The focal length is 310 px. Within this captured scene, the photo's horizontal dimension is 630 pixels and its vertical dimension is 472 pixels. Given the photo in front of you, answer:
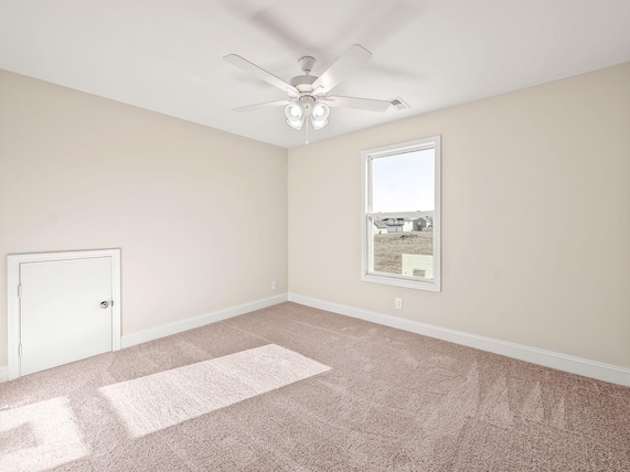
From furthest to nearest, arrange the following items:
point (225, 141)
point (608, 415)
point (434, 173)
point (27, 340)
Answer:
point (225, 141), point (434, 173), point (27, 340), point (608, 415)

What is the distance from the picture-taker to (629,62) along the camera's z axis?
2296 millimetres

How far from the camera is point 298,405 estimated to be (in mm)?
2184

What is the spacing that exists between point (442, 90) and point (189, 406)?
10.9ft

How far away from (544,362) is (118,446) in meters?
3.29

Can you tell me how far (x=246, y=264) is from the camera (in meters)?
4.36

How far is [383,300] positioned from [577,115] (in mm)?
2610

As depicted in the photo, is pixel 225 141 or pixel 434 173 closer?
pixel 434 173

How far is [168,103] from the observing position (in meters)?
3.12

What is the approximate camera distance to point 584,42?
6.77 ft

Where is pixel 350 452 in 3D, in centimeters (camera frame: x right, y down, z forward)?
(20, 122, 173)

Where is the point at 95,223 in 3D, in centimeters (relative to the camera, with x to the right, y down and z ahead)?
(-210, -12, 299)

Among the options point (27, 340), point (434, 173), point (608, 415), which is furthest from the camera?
point (434, 173)

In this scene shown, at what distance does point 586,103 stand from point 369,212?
2.29 m

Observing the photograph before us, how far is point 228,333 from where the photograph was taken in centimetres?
358

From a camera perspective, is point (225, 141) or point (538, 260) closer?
point (538, 260)

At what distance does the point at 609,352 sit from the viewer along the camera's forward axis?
2406 millimetres

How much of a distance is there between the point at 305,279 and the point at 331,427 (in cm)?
287

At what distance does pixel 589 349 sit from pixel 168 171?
437cm

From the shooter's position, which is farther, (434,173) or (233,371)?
(434,173)

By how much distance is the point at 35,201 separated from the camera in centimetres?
266

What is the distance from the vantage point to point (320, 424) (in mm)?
1976

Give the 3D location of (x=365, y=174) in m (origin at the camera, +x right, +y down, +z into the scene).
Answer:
(0.66, -0.79, 3.95)
